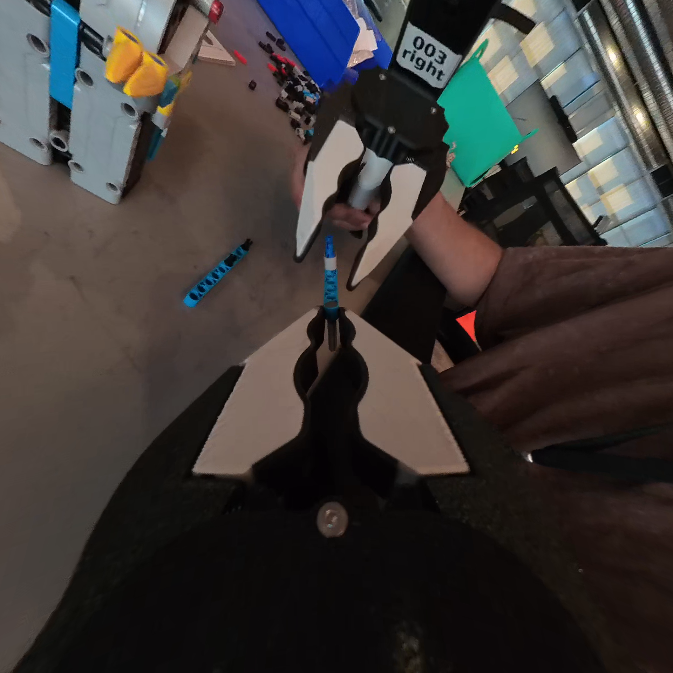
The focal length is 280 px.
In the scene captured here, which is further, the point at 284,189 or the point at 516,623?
the point at 284,189

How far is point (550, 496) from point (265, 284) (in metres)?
0.298

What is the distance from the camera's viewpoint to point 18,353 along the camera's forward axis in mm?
117

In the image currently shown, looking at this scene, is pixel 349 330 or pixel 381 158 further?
pixel 381 158

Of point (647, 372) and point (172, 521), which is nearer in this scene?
point (172, 521)

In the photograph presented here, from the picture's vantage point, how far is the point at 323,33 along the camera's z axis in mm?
451

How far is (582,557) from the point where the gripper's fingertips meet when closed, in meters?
0.250

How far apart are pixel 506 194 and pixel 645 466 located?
1.511 metres

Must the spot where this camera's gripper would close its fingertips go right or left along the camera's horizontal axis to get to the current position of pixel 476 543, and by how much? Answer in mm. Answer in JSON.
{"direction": "right", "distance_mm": 24}

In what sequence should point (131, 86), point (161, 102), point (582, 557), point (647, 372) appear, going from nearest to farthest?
point (131, 86) → point (161, 102) → point (582, 557) → point (647, 372)

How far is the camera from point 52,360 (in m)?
0.123

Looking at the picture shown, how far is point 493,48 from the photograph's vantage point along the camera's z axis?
4.948 metres

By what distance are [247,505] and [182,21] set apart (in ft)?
0.610

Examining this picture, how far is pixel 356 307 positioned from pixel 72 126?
0.234 meters

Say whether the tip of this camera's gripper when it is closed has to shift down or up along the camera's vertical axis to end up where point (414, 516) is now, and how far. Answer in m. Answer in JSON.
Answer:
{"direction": "down", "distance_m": 0.047}

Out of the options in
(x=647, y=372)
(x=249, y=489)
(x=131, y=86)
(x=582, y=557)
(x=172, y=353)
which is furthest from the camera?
(x=647, y=372)

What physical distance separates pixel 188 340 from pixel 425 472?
0.152 metres

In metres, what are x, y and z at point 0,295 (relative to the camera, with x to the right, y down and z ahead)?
(-0.143, -0.017, 0.120)

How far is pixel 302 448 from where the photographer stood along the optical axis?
0.069m

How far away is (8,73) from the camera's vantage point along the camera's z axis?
0.119 metres

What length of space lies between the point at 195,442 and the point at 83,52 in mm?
162

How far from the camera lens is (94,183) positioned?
15.8 cm

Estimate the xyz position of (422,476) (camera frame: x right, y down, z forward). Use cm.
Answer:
(1.9, 3.1, 6.3)

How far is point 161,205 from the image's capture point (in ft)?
0.628

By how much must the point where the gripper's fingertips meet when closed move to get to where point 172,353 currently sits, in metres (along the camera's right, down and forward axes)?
(-0.092, 0.024, 0.005)

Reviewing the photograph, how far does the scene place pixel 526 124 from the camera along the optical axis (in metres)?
4.979

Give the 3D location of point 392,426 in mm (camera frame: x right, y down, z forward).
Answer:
(15, 23, 74)
